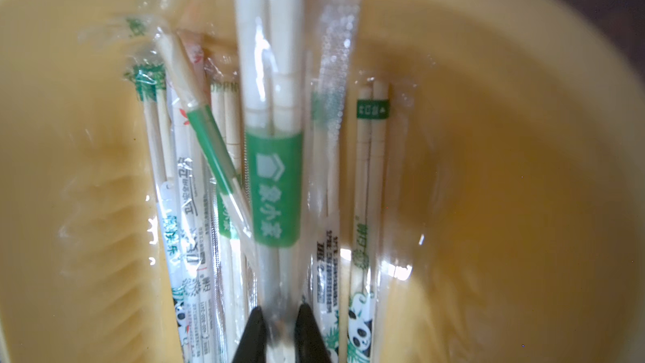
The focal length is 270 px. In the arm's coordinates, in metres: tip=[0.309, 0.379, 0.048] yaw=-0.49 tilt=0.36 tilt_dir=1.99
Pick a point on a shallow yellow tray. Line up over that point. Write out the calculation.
Shallow yellow tray: at (47, 150)
Going straight down, the gripper lands at: (289, 325)
Offset right in the picture ≈ -0.090 m
Offset up in the picture ≈ 0.054 m
Picture right, in the arm's axes = (cos(yaw), sin(yaw)) = (cos(-0.49), sin(-0.49)) = (0.882, -0.471)
Picture up, in the arm's axes = (-sin(yaw), cos(yaw)) = (0.471, 0.882)
Move = offset right · picture right + offset up · picture up = -0.090 · (0.882, -0.471) + 0.054 · (0.471, 0.882) = (-0.054, 0.090) m
Target = tip + move = (0.309, 0.379) + (-0.054, 0.090) = (0.255, 0.469) m
Distance to move = √((-0.054)² + 0.090²) = 0.105 m
Lined up to begin with (within 0.02 m)? 0.105 ≥ 0.02, so no
